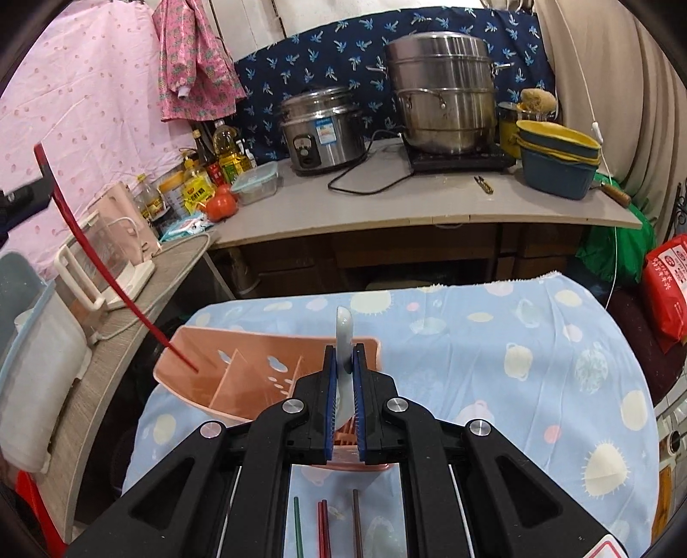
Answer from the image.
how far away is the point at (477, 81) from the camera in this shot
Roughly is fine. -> 42 cm
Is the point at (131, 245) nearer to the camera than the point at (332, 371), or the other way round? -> the point at (332, 371)
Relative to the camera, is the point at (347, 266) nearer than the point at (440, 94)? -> no
